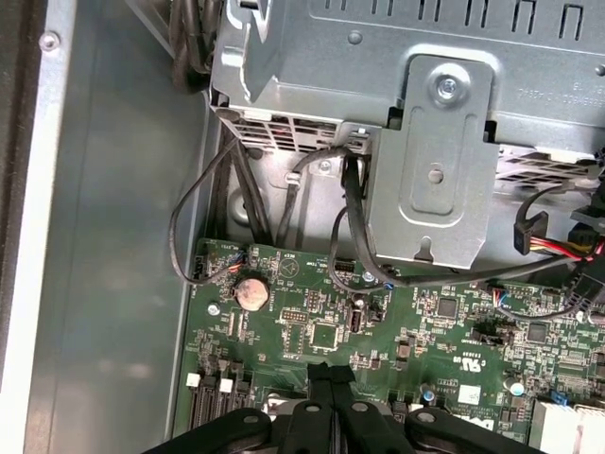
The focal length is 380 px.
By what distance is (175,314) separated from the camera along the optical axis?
0.226 metres

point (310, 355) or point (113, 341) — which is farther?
point (310, 355)

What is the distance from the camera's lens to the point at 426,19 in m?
0.150

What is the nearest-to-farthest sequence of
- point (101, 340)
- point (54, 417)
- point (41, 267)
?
1. point (41, 267)
2. point (54, 417)
3. point (101, 340)

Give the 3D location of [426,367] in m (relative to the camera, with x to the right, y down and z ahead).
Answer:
(0.079, 0.086, 0.236)

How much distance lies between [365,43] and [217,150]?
4.90 inches

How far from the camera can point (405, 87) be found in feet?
0.502

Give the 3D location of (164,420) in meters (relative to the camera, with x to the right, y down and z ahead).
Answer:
(-0.086, 0.118, 0.232)

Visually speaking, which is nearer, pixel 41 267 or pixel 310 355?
pixel 41 267

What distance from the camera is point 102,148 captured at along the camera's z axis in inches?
4.92

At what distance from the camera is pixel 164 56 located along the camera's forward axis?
163 millimetres

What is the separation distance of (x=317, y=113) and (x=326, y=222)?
10.5 cm

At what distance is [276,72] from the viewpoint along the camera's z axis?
15.1 centimetres

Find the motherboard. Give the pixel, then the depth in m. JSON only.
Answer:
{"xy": [322, 327], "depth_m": 0.238}

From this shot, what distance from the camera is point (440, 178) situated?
0.497 ft

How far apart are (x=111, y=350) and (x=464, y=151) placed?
0.543ft

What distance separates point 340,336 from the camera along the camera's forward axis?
23.8 centimetres

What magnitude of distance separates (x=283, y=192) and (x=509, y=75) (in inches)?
5.78
